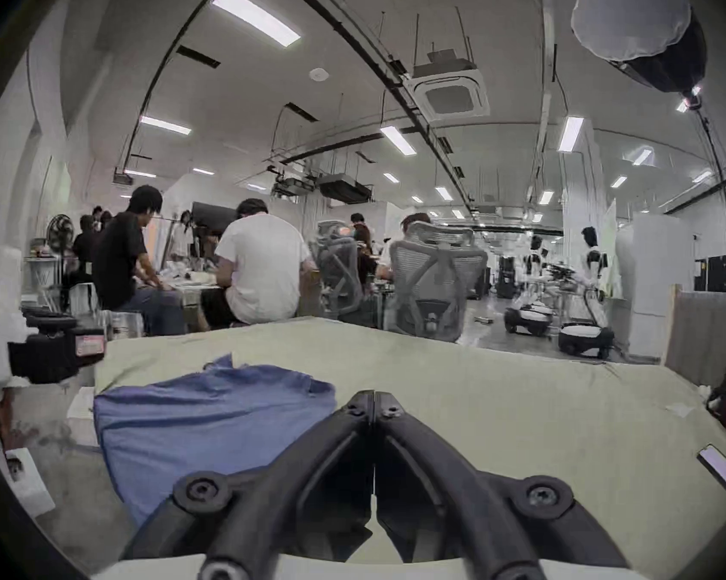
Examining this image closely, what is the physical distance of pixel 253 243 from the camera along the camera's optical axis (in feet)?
4.07

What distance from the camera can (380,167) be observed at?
284.12 inches

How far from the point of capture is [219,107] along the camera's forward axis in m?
4.13

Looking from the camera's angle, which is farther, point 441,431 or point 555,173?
point 555,173

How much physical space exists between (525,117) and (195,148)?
8.49 meters

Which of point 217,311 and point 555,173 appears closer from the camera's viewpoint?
point 217,311

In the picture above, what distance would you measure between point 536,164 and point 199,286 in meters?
7.35

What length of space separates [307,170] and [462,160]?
474.4 cm

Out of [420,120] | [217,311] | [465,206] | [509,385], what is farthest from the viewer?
[465,206]

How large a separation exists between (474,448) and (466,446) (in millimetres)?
14

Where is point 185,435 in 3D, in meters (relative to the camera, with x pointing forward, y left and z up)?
(0.303, 0.312, -0.252)

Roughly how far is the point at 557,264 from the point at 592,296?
1.924ft

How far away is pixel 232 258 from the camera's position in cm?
122.3

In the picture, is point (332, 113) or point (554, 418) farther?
point (332, 113)

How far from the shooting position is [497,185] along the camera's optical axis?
6.55m

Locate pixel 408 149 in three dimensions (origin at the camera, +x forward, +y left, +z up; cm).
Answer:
(437.6, -90.0, 284.8)

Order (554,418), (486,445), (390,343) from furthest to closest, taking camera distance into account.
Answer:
(390,343)
(554,418)
(486,445)

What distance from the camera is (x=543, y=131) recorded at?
3383mm

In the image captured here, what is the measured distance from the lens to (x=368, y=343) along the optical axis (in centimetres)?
99.7

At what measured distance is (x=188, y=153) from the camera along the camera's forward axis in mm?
4986

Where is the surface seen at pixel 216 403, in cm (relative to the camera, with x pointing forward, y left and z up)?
(42.0, 30.9, -23.7)

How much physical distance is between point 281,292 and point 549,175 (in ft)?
22.97

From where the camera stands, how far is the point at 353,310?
1.85 meters
